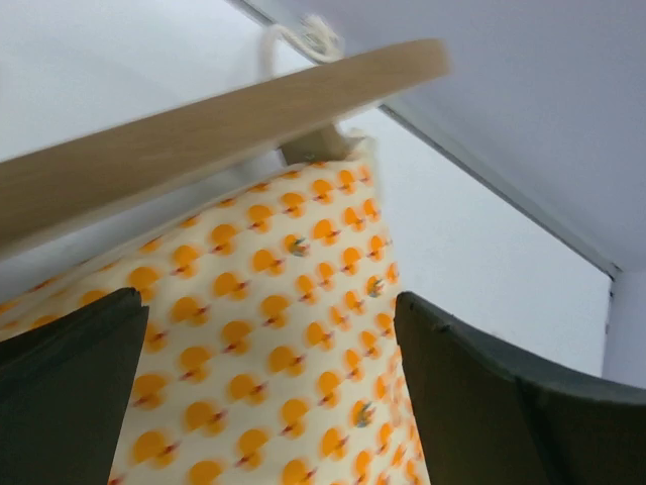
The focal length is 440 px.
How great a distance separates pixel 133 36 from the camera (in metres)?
0.326

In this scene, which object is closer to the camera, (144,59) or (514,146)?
(144,59)

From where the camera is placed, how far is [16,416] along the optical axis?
2.88 inches

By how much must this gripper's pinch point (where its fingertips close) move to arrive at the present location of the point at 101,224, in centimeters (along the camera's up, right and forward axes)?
(3.2, -14.1, 15.4)

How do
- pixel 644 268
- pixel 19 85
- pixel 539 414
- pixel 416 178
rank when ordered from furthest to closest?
pixel 644 268 → pixel 416 178 → pixel 19 85 → pixel 539 414

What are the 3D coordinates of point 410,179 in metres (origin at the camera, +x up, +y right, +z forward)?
(0.072, 0.098, 0.512)

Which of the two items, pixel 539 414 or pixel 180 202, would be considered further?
pixel 180 202

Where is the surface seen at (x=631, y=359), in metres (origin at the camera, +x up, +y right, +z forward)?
(-0.207, 0.544, 0.818)

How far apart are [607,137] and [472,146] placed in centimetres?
14.1

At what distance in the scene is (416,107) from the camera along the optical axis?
20.80 inches

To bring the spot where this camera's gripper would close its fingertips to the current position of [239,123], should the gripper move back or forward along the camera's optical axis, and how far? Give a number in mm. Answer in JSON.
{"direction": "forward", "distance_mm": 39}

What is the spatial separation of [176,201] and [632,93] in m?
0.434

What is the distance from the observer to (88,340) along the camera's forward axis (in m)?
0.100

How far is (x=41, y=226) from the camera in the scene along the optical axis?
0.143 metres

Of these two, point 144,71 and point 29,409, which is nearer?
point 29,409

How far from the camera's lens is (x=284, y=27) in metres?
0.420

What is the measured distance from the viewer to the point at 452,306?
1.808 ft

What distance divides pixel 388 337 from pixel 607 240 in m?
0.664

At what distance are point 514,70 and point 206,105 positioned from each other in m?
0.369

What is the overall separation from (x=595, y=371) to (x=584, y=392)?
85.3 centimetres

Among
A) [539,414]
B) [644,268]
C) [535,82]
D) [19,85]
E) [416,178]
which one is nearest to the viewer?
[539,414]

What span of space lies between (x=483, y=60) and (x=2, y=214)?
43.5 centimetres

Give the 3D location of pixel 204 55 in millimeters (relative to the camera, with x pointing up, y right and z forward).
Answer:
(158, -101, 362)

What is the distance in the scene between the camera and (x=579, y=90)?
451mm

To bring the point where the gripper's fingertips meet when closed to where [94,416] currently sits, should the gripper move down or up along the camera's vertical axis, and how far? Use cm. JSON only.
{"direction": "down", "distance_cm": 2.5}

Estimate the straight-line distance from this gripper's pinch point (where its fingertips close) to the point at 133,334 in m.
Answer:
0.045

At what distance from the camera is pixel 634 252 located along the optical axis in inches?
31.08
